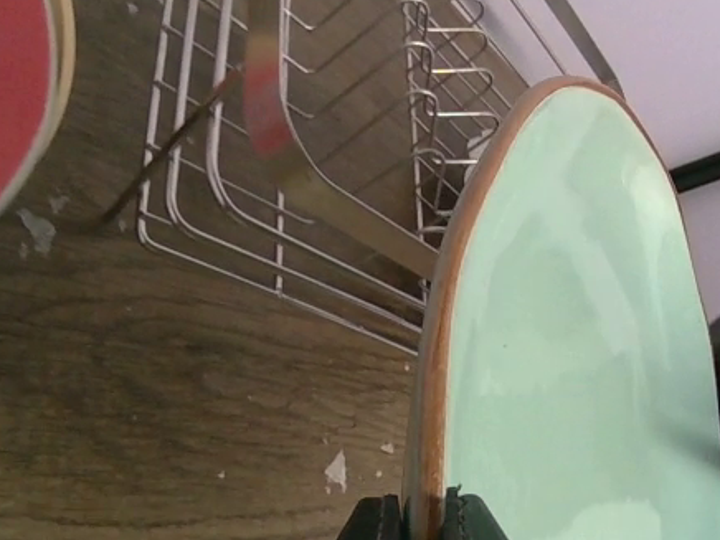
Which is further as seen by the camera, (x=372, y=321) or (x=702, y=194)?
(x=702, y=194)

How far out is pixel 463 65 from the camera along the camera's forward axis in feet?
1.925

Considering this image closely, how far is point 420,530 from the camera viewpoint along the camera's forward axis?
0.261ft

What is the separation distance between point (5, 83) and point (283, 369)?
0.159 meters

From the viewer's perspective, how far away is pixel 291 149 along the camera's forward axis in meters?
0.169

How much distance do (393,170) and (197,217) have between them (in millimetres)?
178

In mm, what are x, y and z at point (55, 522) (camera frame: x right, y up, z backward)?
(-93, -78, -203)

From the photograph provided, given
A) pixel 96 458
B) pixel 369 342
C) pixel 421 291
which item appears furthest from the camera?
pixel 421 291

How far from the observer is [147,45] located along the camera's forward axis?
0.298 metres

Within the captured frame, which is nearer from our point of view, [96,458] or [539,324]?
[539,324]

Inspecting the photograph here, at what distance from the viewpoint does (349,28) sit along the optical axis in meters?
0.441

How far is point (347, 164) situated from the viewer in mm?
392

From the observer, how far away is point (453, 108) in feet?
1.787

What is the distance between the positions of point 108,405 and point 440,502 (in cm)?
17.6

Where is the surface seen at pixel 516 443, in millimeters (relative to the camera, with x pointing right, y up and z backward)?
(34, -38, -137)

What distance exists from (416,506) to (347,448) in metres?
0.240

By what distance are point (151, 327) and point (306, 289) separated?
0.093 metres

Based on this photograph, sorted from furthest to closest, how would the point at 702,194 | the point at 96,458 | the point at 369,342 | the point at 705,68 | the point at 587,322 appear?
the point at 702,194 → the point at 705,68 → the point at 369,342 → the point at 96,458 → the point at 587,322

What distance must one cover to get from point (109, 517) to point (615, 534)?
0.160 meters

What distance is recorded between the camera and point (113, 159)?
0.264 m

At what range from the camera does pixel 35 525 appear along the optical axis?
19.8cm

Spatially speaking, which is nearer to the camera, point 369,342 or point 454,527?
point 454,527

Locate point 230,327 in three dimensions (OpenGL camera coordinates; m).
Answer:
(-0.055, -0.025, -0.281)
